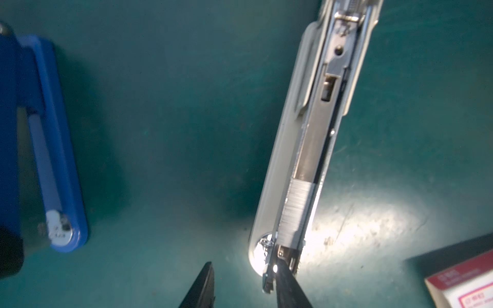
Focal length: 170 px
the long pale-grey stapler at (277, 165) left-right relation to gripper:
Right
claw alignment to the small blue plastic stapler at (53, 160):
Left 0.143 meters; up 0.031 meters
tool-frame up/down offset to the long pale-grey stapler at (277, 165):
Up 0.036 meters
